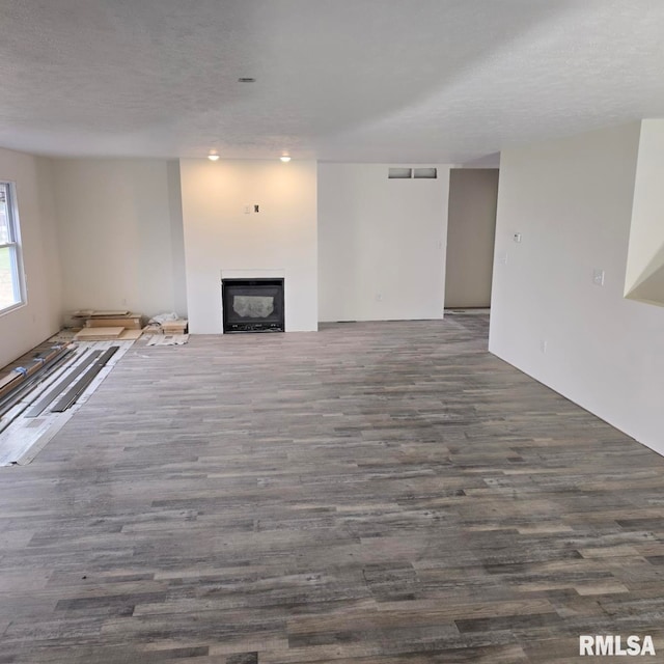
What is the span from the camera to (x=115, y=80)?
286 centimetres

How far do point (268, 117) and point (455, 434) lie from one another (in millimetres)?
2726

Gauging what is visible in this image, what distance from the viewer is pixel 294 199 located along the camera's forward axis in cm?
750

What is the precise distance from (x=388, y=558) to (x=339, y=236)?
613 centimetres

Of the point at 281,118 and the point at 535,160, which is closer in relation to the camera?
the point at 281,118

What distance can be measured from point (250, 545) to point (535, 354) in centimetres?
387

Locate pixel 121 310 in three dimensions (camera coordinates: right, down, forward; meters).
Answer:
(-3.01, -0.30, 7.98)

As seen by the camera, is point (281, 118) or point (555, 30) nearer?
point (555, 30)

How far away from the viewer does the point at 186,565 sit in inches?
105

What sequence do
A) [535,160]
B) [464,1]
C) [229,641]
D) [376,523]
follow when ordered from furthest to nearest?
1. [535,160]
2. [376,523]
3. [229,641]
4. [464,1]

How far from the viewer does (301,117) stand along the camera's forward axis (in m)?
4.00

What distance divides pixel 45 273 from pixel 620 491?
696 cm

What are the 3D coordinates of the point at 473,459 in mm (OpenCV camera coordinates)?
(974, 874, 3826)

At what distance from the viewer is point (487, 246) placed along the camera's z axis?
30.7ft

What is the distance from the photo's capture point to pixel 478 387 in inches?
212

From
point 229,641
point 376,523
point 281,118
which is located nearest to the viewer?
point 229,641

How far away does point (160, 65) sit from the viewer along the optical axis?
8.42 ft

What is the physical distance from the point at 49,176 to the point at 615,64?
23.6 feet

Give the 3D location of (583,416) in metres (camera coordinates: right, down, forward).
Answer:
(2.10, 0.71, 4.64)

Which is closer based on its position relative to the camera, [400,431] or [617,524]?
[617,524]

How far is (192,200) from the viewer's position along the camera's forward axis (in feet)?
24.1

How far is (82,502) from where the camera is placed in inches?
128

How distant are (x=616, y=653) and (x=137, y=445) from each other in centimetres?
317
